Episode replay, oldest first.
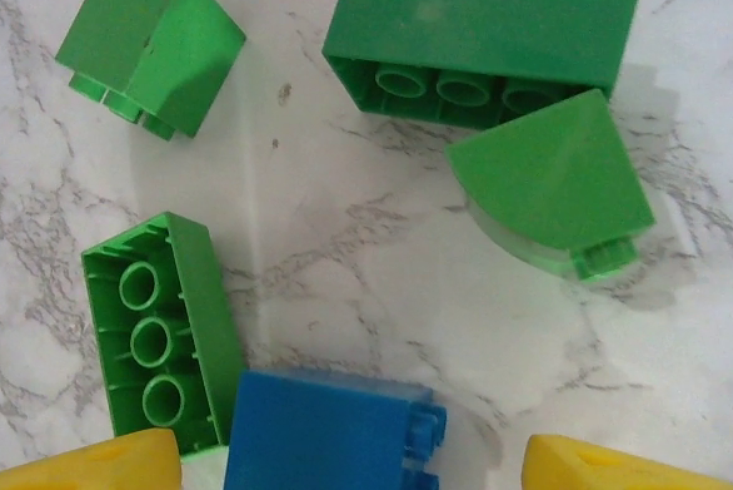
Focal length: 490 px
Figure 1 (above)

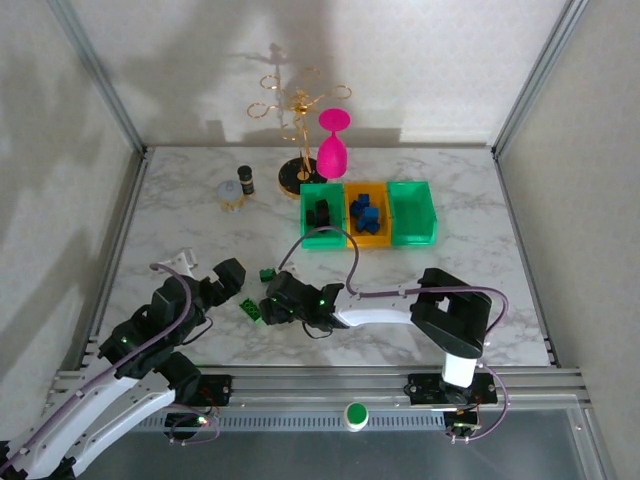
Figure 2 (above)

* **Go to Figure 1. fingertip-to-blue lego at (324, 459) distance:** 1 centimeter
